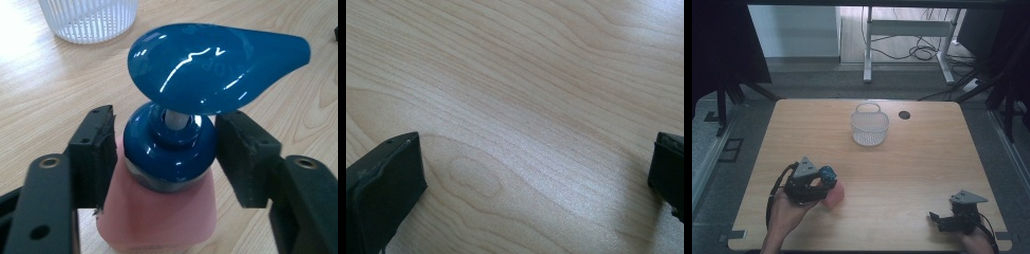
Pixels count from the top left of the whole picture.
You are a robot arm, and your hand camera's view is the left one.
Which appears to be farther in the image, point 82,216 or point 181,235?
point 82,216

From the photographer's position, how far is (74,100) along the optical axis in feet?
0.82

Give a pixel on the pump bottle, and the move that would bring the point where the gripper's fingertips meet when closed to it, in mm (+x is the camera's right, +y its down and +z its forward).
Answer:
(158, 212), offset (-5, 39, -2)

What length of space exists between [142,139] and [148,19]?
1.006ft

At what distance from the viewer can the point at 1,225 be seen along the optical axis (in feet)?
0.20

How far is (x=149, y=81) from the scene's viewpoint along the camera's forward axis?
0.209ft

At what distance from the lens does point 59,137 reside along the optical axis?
222mm

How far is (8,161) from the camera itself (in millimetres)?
201

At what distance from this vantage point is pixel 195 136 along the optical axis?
0.09m

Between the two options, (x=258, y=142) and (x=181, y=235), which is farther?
(x=181, y=235)

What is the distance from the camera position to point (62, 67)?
273mm

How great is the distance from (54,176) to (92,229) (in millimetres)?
140

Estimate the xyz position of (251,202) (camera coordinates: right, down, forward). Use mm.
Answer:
(29, 27, 84)

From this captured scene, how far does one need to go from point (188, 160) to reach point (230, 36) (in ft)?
0.16

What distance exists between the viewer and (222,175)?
0.736 feet

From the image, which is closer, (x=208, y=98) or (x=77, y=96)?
(x=208, y=98)

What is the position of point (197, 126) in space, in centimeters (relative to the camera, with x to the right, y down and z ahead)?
(1.1, 0.0, 9.3)

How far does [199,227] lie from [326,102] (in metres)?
0.27
